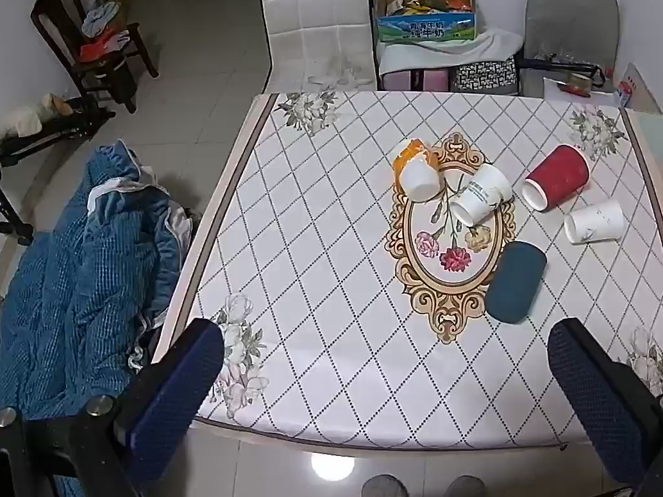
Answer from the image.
distance from the white chair at <317, 24> to the blue garment at <86, 281> is roughly 1182 mm
The z-distance from the camera to the dark teal cup at <517, 281> is 535 mm.
Comparing the blue garment with the red cup at <556, 177>, the nearer to the camera is the red cup.
The straight-line distance between the patterned tablecloth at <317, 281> and the white printed cup at <480, 193> is 298 mm.
Between the dark teal cup at <517, 281> and the orange-and-white cup at <417, 168>, the distance is 246 mm.
